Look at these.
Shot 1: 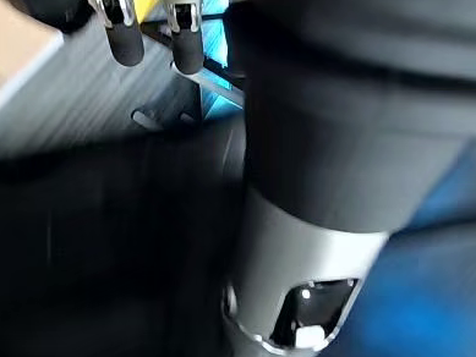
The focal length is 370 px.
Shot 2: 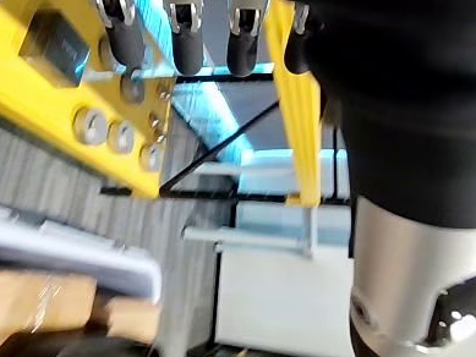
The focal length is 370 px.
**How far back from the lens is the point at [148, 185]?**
Relative to the camera, the point at [148, 185] sits at a depth of 1.016 m.

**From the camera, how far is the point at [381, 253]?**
The z-distance from the camera to the point at [381, 253] is 0.098 m.

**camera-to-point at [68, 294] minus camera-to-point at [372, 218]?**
The depth gap between the point at [372, 218] and the farther point at [68, 294] is 0.208 m.

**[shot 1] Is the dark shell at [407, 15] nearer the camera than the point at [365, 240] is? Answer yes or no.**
Yes

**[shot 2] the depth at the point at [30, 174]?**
The point at [30, 174] appears at a camera distance of 0.869 m.

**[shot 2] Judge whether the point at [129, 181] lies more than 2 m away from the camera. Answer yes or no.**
No

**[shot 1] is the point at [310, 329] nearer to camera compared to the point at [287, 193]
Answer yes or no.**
No

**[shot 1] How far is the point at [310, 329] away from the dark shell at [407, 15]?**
Going straight from the point at [310, 329] to the dark shell at [407, 15] covers 0.076 m.

